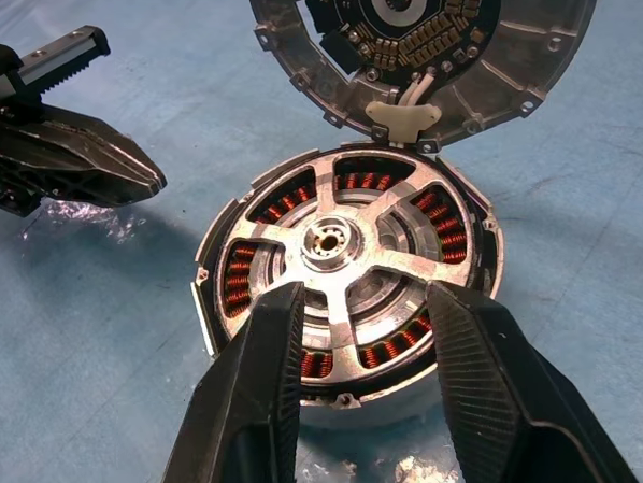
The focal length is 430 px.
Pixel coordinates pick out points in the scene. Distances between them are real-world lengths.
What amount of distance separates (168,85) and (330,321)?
0.244 metres

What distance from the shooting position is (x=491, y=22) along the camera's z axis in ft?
0.344

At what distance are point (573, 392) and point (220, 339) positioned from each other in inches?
3.64

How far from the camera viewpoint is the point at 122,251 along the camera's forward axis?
0.202 m

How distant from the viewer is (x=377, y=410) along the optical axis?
106mm

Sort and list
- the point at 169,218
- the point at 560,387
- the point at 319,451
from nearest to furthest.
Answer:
the point at 560,387, the point at 319,451, the point at 169,218

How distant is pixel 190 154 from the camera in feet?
0.785

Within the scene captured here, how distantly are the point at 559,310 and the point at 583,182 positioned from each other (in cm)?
5.9

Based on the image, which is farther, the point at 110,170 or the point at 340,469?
the point at 110,170

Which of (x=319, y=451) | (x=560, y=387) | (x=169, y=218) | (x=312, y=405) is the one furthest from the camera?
(x=169, y=218)

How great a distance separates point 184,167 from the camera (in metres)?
0.233

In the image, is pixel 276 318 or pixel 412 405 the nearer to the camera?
pixel 276 318

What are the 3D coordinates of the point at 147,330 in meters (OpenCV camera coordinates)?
(-0.071, 0.036, 0.172)

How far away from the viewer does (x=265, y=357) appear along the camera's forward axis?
2.72 inches

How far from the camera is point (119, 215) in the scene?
8.59 inches

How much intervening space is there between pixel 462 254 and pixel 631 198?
0.090 m

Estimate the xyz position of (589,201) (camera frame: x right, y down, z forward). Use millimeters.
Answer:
(101, -15, 161)

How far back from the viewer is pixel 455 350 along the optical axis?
8.3 cm

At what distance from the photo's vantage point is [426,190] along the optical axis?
129mm

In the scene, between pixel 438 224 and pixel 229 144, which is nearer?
pixel 438 224

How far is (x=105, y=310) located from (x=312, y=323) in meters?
0.115

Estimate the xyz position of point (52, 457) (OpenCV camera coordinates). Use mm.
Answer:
(-96, 77, 149)

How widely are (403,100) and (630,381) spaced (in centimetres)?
10.5
